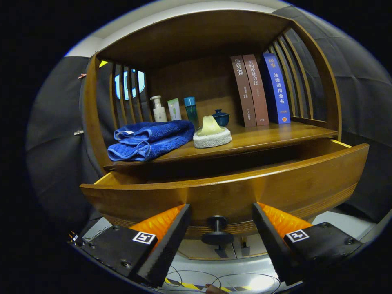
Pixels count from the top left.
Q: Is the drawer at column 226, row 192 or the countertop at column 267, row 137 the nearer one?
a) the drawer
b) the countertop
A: a
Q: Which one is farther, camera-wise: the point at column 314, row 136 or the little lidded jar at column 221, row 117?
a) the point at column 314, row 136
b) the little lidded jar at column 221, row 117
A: b
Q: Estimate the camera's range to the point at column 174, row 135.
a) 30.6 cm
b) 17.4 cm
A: a
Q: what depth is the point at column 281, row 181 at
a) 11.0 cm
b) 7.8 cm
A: a
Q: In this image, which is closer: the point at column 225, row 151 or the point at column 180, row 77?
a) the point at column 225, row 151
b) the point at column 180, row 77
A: a
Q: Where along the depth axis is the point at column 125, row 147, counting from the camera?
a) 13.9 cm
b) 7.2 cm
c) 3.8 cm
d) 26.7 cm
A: d
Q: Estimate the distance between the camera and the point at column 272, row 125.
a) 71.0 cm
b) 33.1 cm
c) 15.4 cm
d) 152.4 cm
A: b
